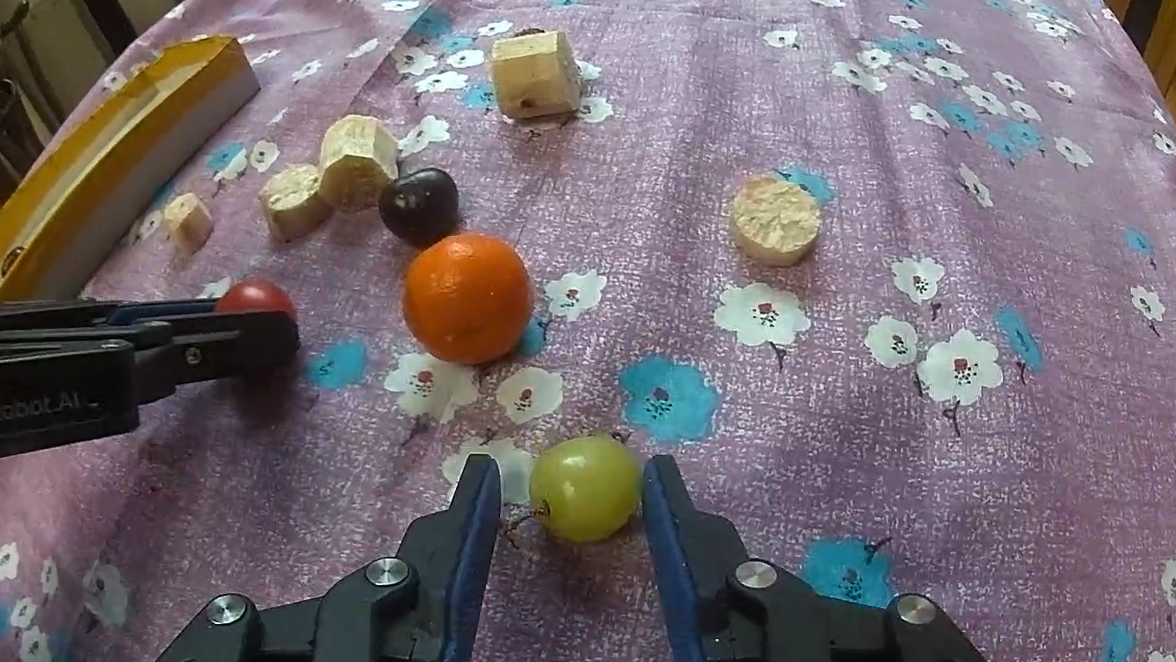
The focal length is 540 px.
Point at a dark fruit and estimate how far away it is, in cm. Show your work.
Position in the image: (419, 205)
Endpoints: (387, 227), (456, 186)
Apparent size = sqrt((456 - 387)**2 + (227 - 186)**2) = 80 px
Actual size ~ 2.7 cm
Distance from the camera = focal length * actual size / apparent size = 540 * 2.7 / 80 = 18.2 cm
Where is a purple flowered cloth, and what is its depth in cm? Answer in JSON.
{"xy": [998, 405], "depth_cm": 11.9}
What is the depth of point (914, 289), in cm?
14.6
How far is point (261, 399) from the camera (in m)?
0.159
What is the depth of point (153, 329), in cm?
10.5
